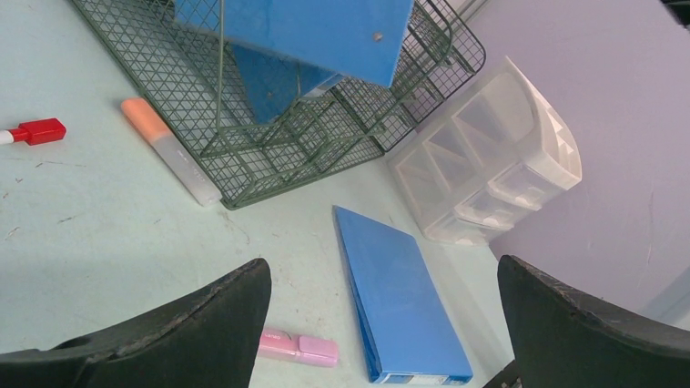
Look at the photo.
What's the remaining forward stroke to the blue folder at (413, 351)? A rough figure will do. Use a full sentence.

Measured along the approach axis, the fingertips are short of the blue folder at (413, 351) by 8 centimeters.

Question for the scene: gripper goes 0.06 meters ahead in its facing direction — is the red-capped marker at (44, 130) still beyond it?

yes

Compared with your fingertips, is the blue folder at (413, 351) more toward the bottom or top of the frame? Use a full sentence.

The blue folder at (413, 351) is nearer the bottom of the frame than the fingertips.

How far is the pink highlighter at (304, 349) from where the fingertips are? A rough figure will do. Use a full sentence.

From the fingertips, the distance to the pink highlighter at (304, 349) comes to 21 centimeters.

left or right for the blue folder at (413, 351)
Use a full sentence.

To bring the tool in line with the blue folder at (413, 351), nudge it right.

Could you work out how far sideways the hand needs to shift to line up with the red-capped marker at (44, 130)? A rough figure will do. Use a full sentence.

The lateral move that lines the hand up with the red-capped marker at (44, 130) is 25 centimeters to the left.

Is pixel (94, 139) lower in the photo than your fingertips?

No.

